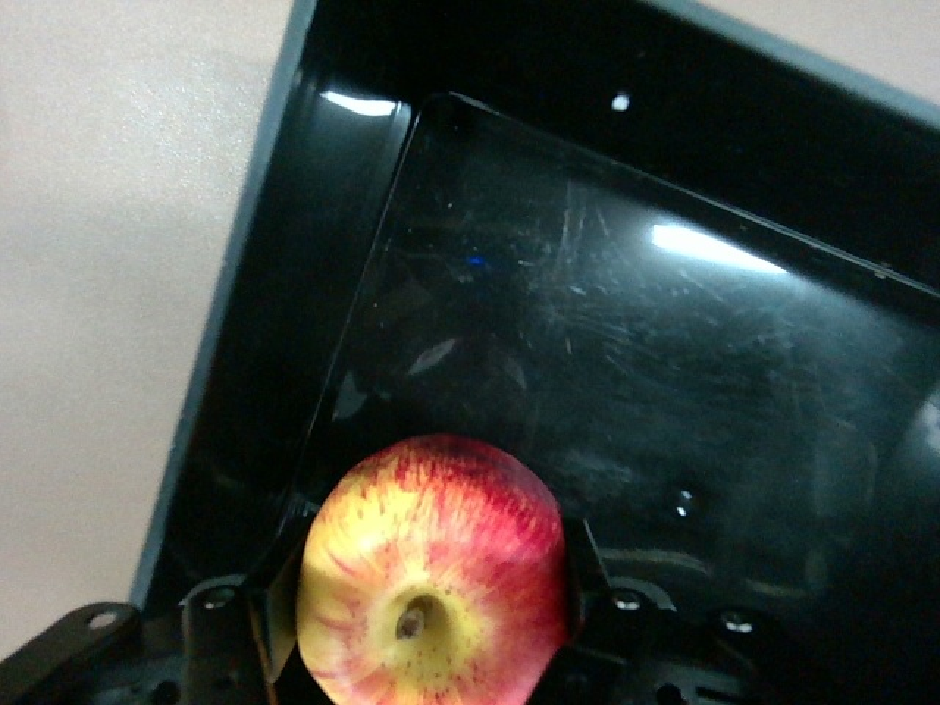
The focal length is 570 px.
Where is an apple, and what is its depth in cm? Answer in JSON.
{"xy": [432, 591], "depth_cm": 12.7}
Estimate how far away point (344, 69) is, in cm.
12.7
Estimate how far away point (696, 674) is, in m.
0.101
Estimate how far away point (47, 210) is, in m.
0.211
